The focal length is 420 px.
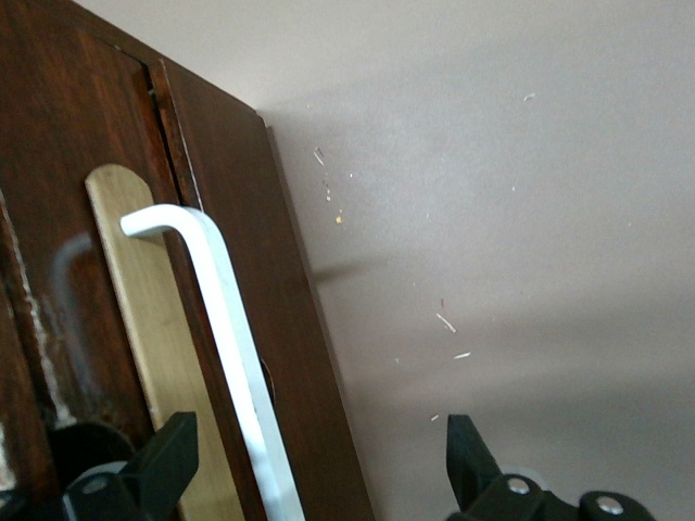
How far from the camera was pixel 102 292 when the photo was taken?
13.8 centimetres

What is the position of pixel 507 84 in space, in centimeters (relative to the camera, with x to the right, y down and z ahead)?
(9.6, -11.1, 25.6)

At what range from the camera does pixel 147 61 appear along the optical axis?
0.638 ft

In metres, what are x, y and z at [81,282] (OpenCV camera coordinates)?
(-0.085, 0.006, 0.131)

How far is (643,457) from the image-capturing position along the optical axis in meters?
0.252

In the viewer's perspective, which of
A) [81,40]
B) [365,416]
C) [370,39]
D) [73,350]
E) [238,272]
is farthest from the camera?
[365,416]

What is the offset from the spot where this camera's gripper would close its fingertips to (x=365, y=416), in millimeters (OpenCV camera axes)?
(21, 45, 133)

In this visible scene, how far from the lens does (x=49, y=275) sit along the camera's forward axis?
0.400 feet

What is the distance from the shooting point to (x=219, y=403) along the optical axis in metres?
0.171

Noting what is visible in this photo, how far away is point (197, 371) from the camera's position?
0.165 meters

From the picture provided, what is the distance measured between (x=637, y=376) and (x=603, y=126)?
0.492ft

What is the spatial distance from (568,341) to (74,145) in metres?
0.271

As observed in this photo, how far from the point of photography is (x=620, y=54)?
239mm

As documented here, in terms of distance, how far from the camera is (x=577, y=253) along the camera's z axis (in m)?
0.254

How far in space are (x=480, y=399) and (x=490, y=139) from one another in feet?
0.550

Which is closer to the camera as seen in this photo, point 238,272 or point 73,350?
point 73,350

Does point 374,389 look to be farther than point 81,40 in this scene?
Yes

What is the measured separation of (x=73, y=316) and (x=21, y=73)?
79mm

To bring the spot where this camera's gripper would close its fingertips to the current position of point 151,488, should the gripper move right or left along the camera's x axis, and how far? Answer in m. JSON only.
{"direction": "left", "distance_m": 0.045}

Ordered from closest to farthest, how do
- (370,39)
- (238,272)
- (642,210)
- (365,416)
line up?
(238,272)
(642,210)
(370,39)
(365,416)

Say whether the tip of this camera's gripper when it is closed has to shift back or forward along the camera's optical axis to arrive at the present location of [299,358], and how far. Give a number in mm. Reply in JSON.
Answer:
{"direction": "forward", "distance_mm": 79}

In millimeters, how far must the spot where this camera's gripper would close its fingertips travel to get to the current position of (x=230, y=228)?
104

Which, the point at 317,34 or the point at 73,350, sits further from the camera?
the point at 317,34

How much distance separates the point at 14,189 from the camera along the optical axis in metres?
0.119

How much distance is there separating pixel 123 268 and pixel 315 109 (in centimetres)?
18.9

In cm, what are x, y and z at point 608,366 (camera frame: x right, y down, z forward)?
(15.7, 6.1, 25.3)

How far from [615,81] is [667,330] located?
0.148 meters
